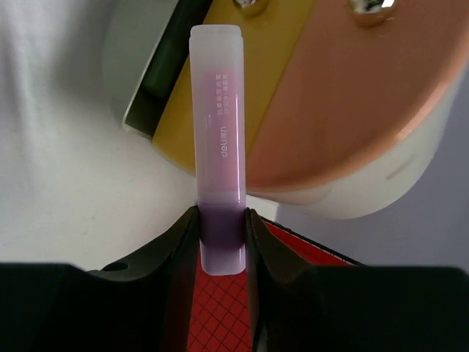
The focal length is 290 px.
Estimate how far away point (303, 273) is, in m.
0.039
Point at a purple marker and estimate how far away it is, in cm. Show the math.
Position in the image: (215, 44)
Edges: (216, 25), (220, 274)
Span in the image = √((220 − 216)² + (274 − 25)²) = 249 px
Physical span ≈ 11.2 cm
Distance = focal length × physical span ÷ span in the image = 290 × 11.2 ÷ 249 = 13.0 cm
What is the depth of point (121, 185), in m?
0.307
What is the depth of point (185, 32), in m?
0.191
